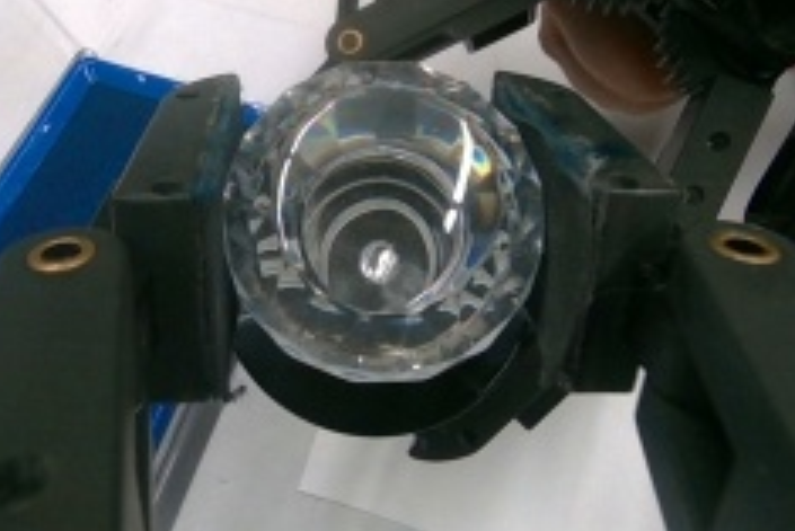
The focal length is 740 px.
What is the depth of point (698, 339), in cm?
7.0
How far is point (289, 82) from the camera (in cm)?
26.7
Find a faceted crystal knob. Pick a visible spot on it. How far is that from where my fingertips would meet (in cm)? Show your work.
Where the fingertips would meet: at (361, 151), depth ≈ 10.8 cm
Faceted crystal knob: at (383, 191), depth ≈ 9.0 cm
Forward = object depth − fingertip depth = 9.0 − 10.8 = -1.8 cm
Right of the fingertips ≈ 0.2 cm
Down from the fingertips ≈ 0.6 cm
Distance = √(forward² + right² + down²) = √((-1.8)² + 0.2² + 0.6²) = 1.9 cm
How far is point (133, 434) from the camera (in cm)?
5.9
